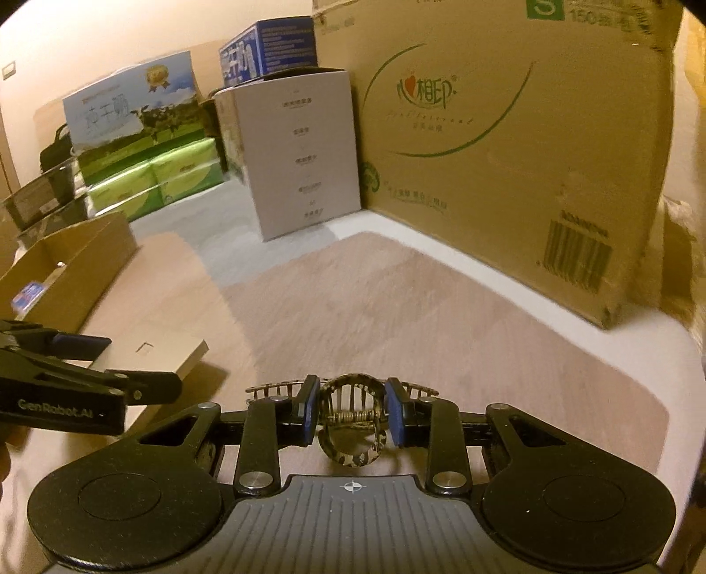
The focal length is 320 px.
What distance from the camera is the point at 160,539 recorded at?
0.036 m

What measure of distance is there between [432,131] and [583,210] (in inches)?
6.08

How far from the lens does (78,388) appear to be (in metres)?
0.103

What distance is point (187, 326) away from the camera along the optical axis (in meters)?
0.268

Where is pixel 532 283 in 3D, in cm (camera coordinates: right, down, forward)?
(15.8, -1.9, 25.8)

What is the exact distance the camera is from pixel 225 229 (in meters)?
0.415

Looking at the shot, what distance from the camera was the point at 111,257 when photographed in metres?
0.347

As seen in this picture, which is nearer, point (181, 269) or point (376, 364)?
point (376, 364)

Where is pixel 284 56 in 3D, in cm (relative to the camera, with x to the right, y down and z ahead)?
(-9.6, -35.3, 36.4)

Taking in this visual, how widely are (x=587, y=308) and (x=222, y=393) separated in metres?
0.287

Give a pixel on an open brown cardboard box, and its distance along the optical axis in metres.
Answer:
[75, 261], 0.274 metres

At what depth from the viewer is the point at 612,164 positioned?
152 millimetres

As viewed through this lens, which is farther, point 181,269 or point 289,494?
point 181,269

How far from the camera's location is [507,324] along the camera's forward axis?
23.5 cm

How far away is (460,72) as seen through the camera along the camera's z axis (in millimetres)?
210

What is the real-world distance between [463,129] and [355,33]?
17.5 cm

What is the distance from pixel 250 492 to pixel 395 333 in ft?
0.640

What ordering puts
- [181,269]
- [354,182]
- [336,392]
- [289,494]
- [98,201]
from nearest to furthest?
[289,494]
[336,392]
[181,269]
[354,182]
[98,201]
